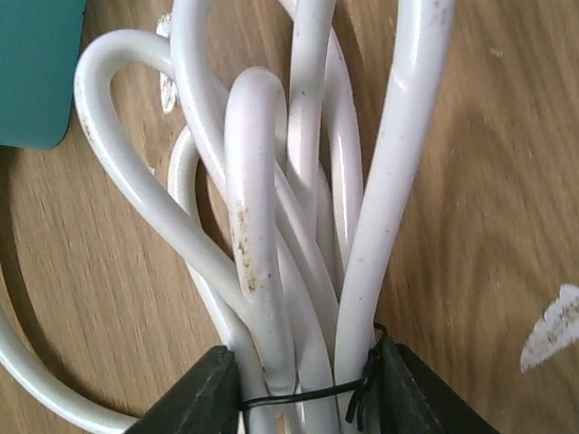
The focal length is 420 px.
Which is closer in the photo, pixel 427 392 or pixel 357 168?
pixel 427 392

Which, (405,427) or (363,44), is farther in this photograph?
(363,44)

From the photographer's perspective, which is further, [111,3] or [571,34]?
[111,3]

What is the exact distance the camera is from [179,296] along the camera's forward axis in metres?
0.117

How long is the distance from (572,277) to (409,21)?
0.069 m

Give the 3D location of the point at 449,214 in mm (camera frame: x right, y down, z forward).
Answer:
(38, -1, 96)

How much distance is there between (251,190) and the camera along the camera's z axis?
0.224ft

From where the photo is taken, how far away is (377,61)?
0.098m

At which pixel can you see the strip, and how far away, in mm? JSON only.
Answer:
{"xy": [20, 55], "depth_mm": 108}

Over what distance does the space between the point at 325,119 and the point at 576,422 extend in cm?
9.1

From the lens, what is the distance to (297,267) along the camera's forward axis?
8.6 centimetres

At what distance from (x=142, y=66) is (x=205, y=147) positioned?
5.1 centimetres

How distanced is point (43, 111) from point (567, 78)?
0.131 meters

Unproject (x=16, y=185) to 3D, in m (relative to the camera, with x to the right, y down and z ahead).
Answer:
(-0.083, -0.009, 0.129)

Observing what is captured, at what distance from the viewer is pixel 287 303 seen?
8.2 cm

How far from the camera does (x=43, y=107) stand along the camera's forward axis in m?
0.115

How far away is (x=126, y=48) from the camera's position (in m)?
0.087

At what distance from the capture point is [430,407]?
0.200ft
